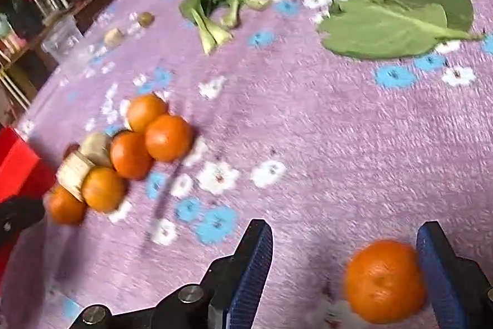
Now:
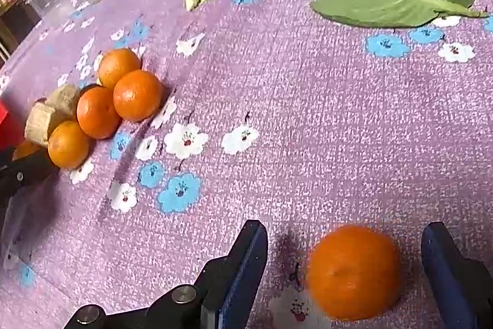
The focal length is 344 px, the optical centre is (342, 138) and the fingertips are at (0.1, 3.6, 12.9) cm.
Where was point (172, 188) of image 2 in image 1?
[209, 221]
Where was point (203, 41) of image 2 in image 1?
[225, 83]
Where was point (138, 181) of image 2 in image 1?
[176, 216]
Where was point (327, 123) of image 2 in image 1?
[346, 152]
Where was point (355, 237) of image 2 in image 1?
[377, 251]
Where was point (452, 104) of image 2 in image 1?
[457, 125]
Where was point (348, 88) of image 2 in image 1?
[362, 119]
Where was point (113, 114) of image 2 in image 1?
[146, 156]
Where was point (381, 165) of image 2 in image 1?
[397, 187]
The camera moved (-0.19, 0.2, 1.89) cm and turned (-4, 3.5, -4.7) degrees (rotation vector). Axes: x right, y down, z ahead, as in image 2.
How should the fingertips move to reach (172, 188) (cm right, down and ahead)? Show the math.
In image 1: (209, 221)
Lens distortion: too large to triangulate
Depth ≈ 16.2 cm
Right of the camera ≈ -8.9 cm
Down from the camera ≈ 2.6 cm
From the fingertips = (right, down, depth) − fingertips = (-8.9, 2.6, 16.2) − (0.1, 3.6, 12.9) = (-9.0, -1.0, 3.3) cm
Between the fingers? no
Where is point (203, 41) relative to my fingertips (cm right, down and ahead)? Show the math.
In image 1: (225, 83)
Lens distortion: too large to triangulate
Depth ≈ 22.6 cm
Right of the camera ≈ -10.0 cm
Down from the camera ≈ -7.0 cm
From the fingertips = (right, down, depth) − fingertips = (-10.0, -7.0, 22.6) − (0.1, 3.6, 12.9) = (-10.1, -10.6, 9.7) cm
Between the fingers? no
